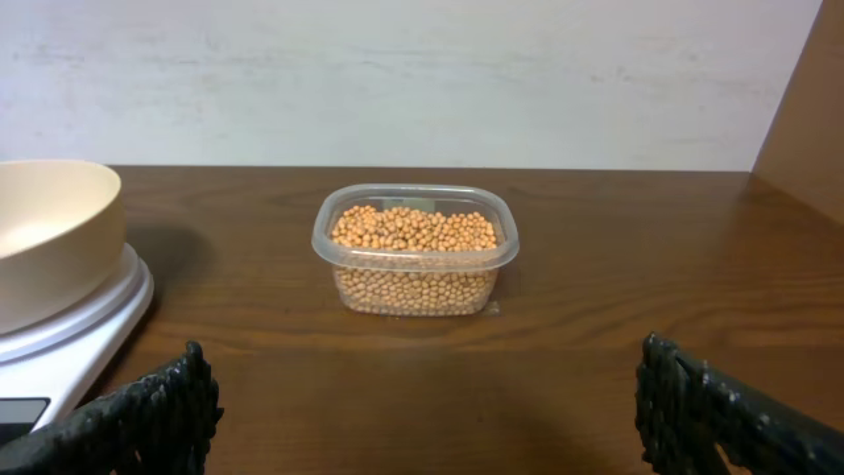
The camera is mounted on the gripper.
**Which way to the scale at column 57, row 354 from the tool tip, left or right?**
Left

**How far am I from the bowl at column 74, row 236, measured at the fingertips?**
27.2 centimeters

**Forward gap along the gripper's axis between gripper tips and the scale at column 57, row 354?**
14.8 centimeters

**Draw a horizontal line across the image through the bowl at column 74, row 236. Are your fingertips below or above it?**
Below

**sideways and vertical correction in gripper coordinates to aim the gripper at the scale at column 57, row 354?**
23.8 centimeters left, then 11.6 centimeters down

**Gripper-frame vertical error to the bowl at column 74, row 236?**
3.8 centimeters down

